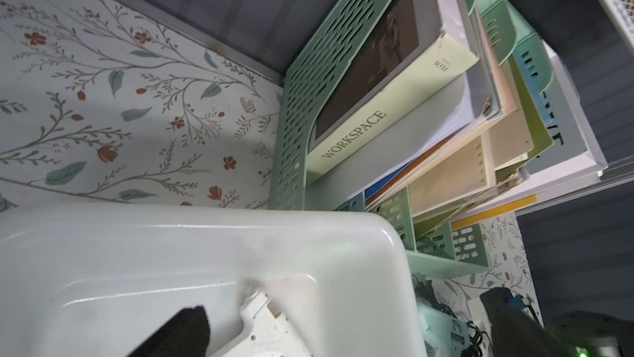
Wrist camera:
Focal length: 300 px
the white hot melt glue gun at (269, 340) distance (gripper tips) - 24.2 cm
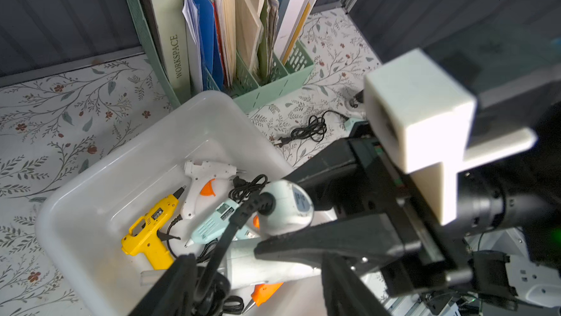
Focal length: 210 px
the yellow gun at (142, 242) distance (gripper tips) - 33.6 cm
